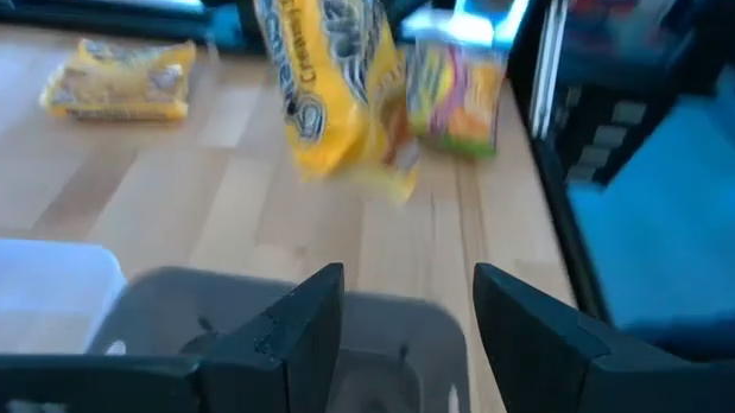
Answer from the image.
Tell me the distance from the viewpoint to the spot at pixel (156, 21). I need it in m. Format: JSON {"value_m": 0.529}
Guess how far the spot at pixel (353, 208) is from the lens. I need it in m. Format: JSON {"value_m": 0.370}
Please report the distance between the lens and the spot at pixel (718, 218). I need it in m. Format: JSON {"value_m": 1.560}
The spot at pixel (1, 103) is how far from the camera, in m? Format: JSON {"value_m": 0.421}
